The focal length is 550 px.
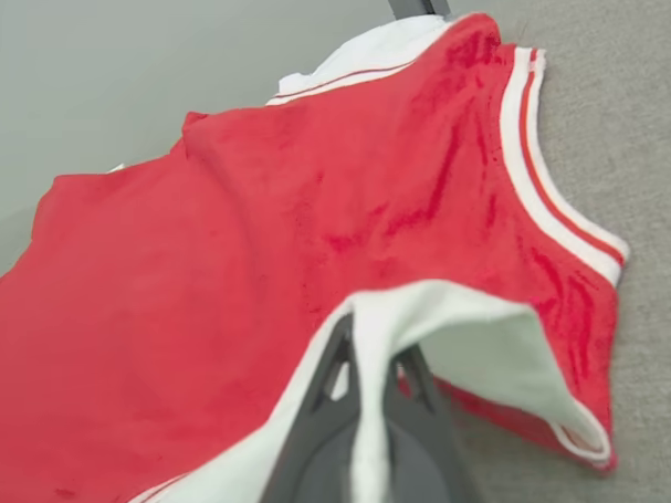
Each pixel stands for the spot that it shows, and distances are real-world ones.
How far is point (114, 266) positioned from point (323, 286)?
172 millimetres

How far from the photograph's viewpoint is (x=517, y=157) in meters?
0.23

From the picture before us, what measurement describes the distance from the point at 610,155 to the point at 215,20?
62.1 cm

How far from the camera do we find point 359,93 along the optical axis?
332 millimetres

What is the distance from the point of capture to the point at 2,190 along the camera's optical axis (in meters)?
1.00

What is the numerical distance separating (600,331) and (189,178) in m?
0.30

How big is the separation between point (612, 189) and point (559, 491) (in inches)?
4.51

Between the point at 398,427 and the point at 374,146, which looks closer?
the point at 398,427

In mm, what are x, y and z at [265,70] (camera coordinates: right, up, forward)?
(-92, 241, 752)

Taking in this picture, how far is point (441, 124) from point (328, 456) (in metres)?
0.22

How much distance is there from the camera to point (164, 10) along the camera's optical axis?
28.24 inches

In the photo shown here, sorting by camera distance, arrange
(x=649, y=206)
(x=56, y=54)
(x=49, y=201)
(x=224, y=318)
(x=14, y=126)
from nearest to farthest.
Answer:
(x=649, y=206)
(x=224, y=318)
(x=49, y=201)
(x=56, y=54)
(x=14, y=126)

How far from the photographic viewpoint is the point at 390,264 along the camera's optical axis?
0.714ft

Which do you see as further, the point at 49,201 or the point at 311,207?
the point at 49,201

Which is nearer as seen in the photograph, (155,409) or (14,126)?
(155,409)

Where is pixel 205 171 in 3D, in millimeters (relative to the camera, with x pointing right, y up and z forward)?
(-86, 52, 371)

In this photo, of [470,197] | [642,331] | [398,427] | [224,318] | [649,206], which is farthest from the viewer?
[224,318]

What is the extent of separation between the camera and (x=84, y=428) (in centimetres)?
25.4

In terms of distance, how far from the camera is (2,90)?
33.25 inches

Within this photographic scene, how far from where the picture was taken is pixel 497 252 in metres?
0.20

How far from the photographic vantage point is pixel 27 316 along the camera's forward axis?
1.172 ft

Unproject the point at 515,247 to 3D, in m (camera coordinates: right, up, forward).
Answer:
(0.065, 0.002, 0.193)

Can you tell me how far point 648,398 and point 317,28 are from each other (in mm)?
647
